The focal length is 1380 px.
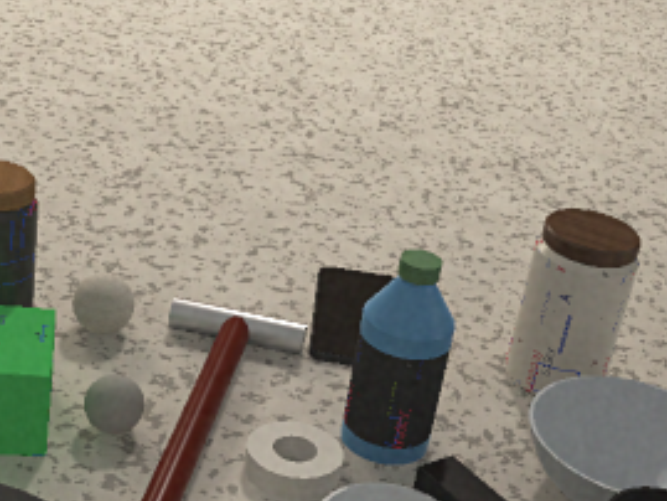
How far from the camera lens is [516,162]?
1578 millimetres

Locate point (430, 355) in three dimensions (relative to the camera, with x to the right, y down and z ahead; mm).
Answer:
(68, 74, 968)

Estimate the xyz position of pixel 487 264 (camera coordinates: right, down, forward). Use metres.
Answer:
(0.149, 0.013, 1.331)

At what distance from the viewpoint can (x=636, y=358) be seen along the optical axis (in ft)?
3.963

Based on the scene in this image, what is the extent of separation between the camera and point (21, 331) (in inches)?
38.09

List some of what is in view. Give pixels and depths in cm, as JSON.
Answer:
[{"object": "hammer", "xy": [199, 415], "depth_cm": 98.1}, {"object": "bottle", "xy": [400, 365], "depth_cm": 96.7}]

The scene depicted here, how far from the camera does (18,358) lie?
936 mm

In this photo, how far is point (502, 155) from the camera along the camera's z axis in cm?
159.2

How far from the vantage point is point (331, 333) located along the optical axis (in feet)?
3.768

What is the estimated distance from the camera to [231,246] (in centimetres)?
128.1

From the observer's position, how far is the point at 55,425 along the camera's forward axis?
3.240 ft
